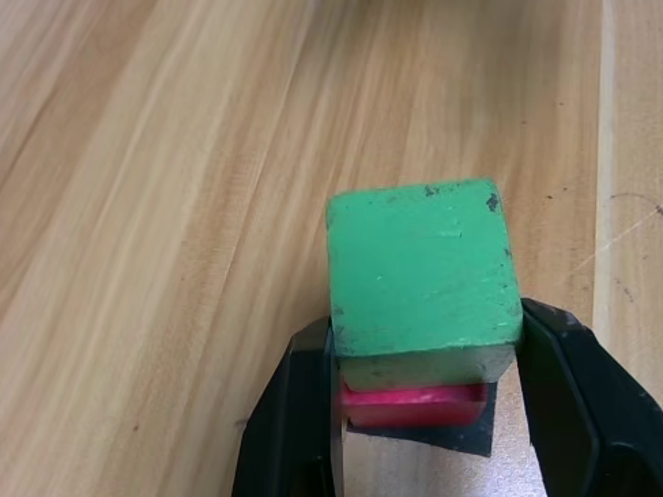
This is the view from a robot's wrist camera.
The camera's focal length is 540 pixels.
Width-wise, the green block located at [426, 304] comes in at 4.0 centimeters.
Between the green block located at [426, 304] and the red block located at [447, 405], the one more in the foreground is the green block.
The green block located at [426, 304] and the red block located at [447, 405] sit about 4.0 centimeters from each other.
